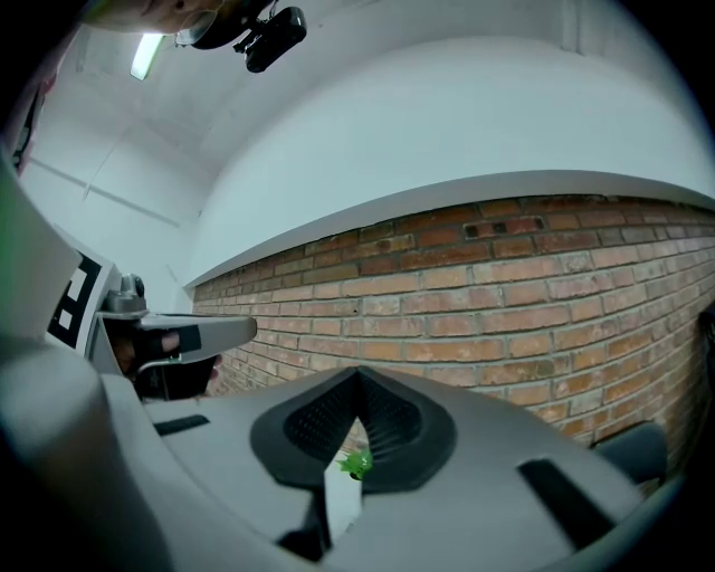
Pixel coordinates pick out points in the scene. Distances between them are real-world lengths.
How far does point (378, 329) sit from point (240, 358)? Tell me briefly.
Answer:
approx 727 mm
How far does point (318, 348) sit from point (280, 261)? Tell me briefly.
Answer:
approx 402 mm
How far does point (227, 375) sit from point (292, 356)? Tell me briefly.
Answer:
approx 601 mm
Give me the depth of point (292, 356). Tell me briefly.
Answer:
Somewhere near 541 mm.
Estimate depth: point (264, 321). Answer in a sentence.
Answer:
It's roughly 654 mm from the lens.
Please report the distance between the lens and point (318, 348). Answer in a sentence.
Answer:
Its depth is about 498 mm.
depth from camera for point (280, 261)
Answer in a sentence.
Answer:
I'd say 678 mm.
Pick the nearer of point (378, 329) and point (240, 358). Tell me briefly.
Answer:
Closer: point (378, 329)
